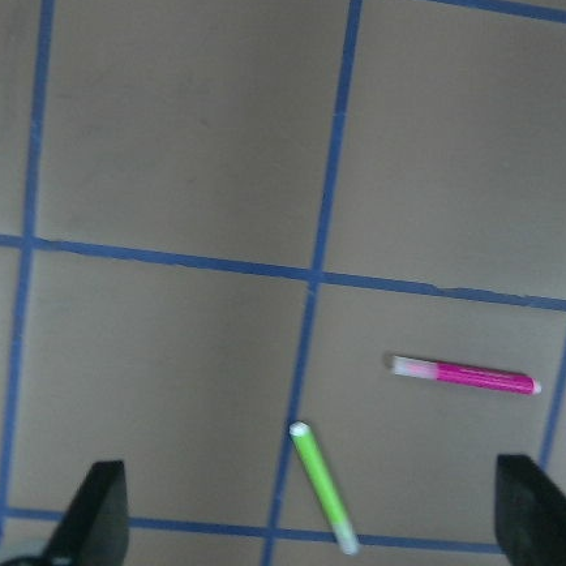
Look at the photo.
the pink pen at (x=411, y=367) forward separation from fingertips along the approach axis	36.1cm
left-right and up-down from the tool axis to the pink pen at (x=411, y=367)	Right: 11.7cm, then down: 8.2cm
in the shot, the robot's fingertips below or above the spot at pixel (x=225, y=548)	Above
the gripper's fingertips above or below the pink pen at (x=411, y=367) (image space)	Below
